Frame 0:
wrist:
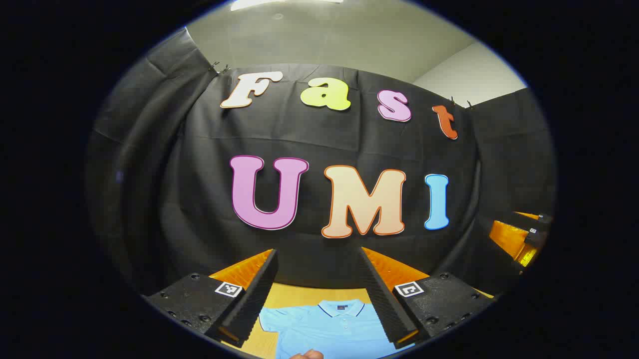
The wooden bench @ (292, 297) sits 449 mm from the camera.
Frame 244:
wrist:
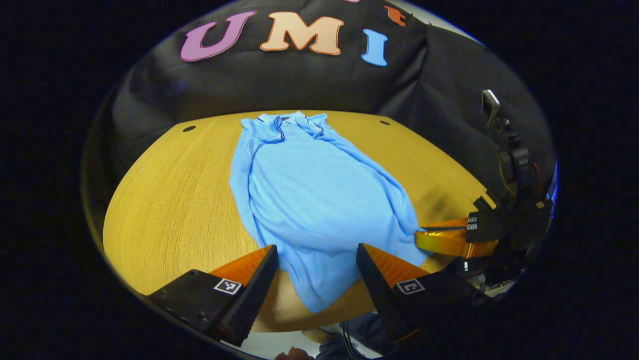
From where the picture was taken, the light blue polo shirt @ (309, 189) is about 238 mm away.
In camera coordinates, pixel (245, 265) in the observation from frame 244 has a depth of 97 mm.
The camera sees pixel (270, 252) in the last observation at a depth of 128 mm.
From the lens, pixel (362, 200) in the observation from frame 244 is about 232 mm away.
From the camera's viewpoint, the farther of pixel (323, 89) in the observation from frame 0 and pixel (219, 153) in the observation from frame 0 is pixel (323, 89) in the observation from frame 0.
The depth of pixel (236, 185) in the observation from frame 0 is 534 mm.
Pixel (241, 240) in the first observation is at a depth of 525 mm.
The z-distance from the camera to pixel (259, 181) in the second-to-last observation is 543 mm.
